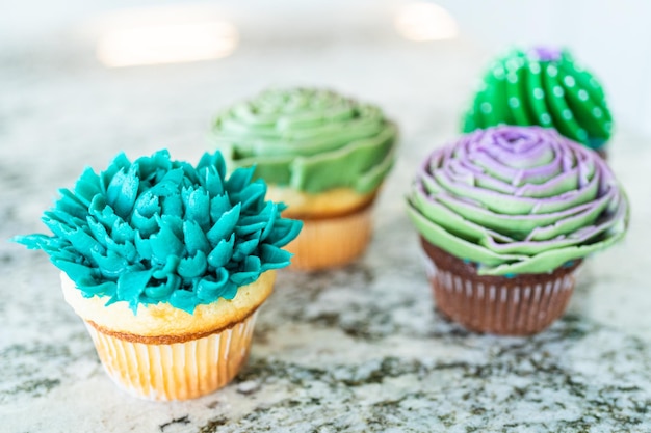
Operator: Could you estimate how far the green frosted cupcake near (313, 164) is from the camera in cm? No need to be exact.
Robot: 47
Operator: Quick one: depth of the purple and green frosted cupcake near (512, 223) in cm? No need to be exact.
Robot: 42
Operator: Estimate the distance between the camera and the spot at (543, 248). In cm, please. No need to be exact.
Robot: 42
